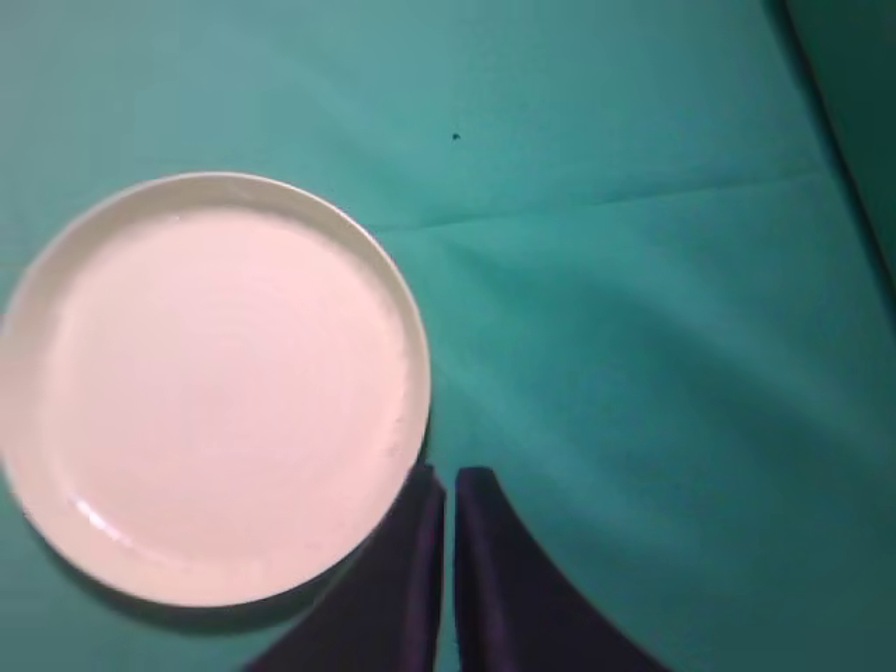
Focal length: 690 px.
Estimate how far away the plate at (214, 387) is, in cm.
30.3
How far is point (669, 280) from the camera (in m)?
0.331
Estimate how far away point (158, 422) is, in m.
0.312
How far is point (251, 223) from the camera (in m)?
0.330
